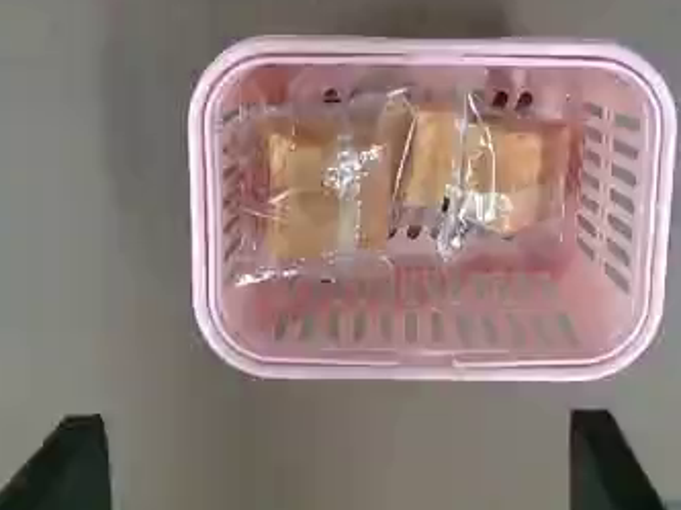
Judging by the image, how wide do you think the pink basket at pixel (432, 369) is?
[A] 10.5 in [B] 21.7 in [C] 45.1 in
A
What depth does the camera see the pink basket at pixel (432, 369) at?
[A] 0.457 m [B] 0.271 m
A
